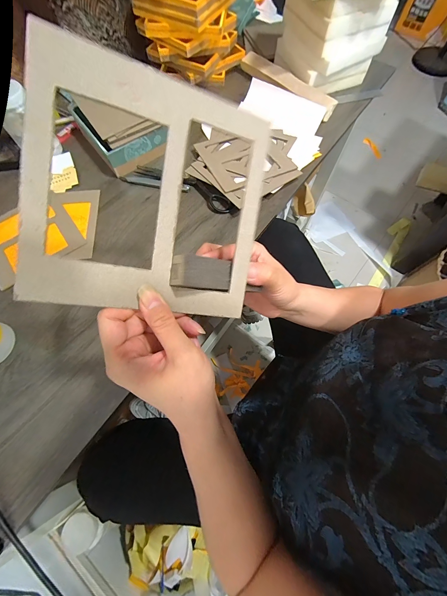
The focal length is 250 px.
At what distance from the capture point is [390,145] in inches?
63.89

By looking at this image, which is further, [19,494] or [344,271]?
[344,271]

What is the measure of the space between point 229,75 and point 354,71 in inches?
12.58

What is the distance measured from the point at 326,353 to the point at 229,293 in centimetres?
17.4

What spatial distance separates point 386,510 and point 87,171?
2.299 feet

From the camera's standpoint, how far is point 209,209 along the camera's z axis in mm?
516

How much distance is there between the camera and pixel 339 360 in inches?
11.49

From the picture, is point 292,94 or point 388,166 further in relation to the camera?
point 388,166

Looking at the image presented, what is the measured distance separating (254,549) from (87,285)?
0.945 feet

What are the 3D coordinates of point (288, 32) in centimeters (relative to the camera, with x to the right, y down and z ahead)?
(15.7, -63.9, 60.9)

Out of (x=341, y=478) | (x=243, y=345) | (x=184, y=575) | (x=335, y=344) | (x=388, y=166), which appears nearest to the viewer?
(x=341, y=478)

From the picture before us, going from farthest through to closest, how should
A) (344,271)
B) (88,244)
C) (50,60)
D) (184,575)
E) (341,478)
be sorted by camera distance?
(344,271) > (184,575) > (88,244) > (341,478) > (50,60)

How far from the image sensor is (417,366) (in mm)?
204

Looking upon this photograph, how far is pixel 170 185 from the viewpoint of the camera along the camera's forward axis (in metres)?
0.192

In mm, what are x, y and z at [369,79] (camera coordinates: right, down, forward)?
(385, -575, 668)

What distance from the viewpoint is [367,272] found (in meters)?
1.261

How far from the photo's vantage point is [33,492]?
0.329m

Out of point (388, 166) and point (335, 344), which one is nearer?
point (335, 344)

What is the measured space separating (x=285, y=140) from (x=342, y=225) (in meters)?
0.941

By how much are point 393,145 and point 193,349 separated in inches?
82.39

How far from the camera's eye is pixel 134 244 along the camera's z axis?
48.8 centimetres

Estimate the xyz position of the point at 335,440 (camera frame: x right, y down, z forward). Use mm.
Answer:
(104, 132, 230)

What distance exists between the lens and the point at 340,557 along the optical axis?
0.176 metres
